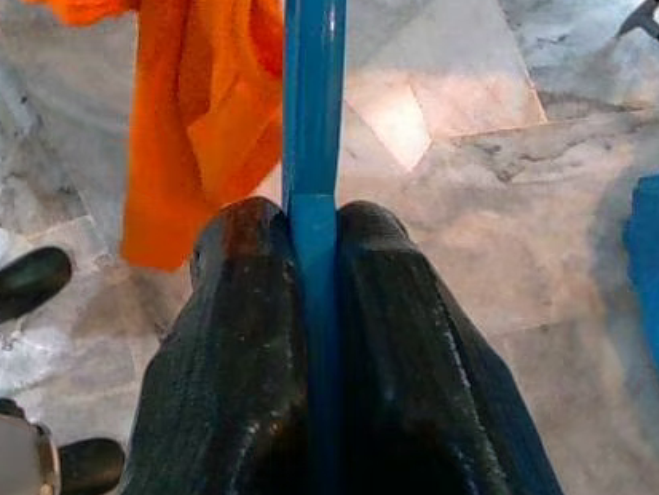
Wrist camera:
Query: How long would a straight line from the spot at (x=489, y=69) to the spot at (x=165, y=102) be?
a) 0.741 metres
b) 1.588 metres
c) 0.346 metres
d) 3.399 metres
Result: a
Query: Compared with the spot at (x=86, y=120), is the spot at (x=433, y=74) closer to the camera?
a) Yes
b) No
Result: b
Query: Camera-to-spot at (x=358, y=280) range?
a) 0.042 metres
b) 0.229 metres
c) 0.074 metres
d) 0.130 metres
Result: c
Query: the depth at the spot at (x=165, y=102)?
a) 0.370 metres
b) 0.204 metres
c) 0.112 metres
d) 0.670 metres
Result: a
Query: Does the camera see the spot at (x=489, y=69) at a greater distance than the spot at (x=109, y=299)?
a) No
b) Yes
Result: b
Query: Estimate the distance from the camera to the spot at (x=538, y=340).
a) 0.569 metres
b) 0.883 metres
c) 0.367 metres
Result: b
Query: Estimate the distance that separates the spot at (x=109, y=299) and the spot at (x=358, y=280).
a) 1.642 metres
b) 3.570 metres
c) 0.755 metres
Result: c
Query: what is distance between the spot at (x=538, y=340) and the spot at (x=433, y=74)
a) 0.409 metres
b) 0.219 metres
Result: a
